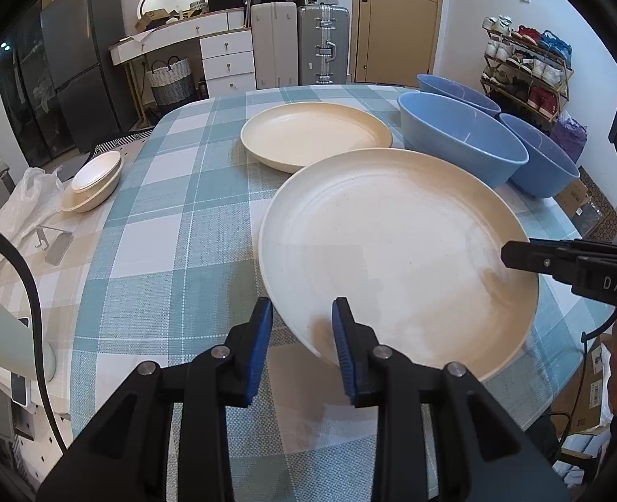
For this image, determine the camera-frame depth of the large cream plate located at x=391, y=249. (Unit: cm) Looks like 19.8 centimetres.
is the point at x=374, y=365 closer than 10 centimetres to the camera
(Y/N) Y
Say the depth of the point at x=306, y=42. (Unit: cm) Around 152.4 centimetres.
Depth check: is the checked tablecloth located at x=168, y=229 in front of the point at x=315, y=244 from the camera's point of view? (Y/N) N
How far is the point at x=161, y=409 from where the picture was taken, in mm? 56 millimetres from the camera.
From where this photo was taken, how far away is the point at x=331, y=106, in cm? It's about 42.9 centimetres away.
